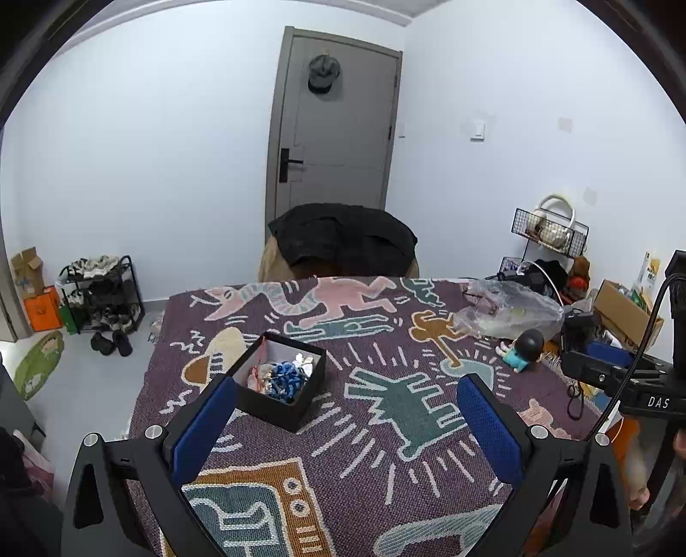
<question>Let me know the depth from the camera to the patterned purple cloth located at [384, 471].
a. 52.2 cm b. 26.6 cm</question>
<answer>b</answer>
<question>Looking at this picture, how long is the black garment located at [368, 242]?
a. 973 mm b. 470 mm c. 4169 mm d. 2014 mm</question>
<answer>b</answer>
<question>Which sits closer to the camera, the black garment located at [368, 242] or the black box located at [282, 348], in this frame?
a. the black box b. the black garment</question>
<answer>a</answer>
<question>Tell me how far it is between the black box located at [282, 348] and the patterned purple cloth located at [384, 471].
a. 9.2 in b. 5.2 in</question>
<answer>a</answer>
